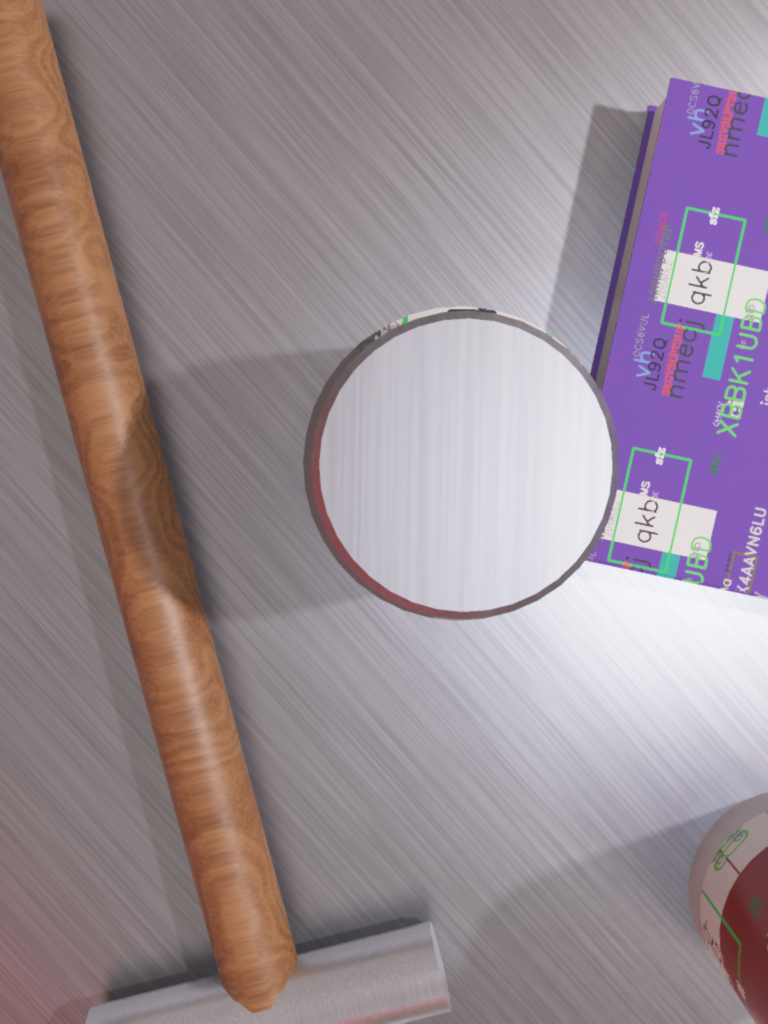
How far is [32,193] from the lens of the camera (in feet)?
1.127

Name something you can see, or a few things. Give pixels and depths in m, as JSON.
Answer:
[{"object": "jar", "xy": [461, 463], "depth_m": 0.264}]

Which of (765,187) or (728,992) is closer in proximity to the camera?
(765,187)

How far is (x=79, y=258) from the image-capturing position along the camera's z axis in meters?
0.346

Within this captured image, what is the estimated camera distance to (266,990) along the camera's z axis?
357 millimetres

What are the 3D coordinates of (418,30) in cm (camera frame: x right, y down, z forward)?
(1.1, -14.9, 36.5)

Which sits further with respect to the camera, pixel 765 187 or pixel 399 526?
pixel 765 187

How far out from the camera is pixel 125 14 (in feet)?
1.199

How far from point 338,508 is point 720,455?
0.135 metres

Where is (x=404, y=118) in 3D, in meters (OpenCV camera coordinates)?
(0.006, -0.122, 0.367)

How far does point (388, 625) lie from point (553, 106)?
0.170 meters

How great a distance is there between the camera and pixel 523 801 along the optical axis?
37.9 centimetres

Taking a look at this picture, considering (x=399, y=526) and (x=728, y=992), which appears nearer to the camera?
(x=399, y=526)

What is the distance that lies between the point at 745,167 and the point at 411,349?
140 mm

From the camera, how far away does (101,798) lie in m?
0.379

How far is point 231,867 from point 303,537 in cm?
10.3

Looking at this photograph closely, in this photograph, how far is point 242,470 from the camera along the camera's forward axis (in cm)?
37.3

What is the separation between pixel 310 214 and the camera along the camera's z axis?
0.369 meters
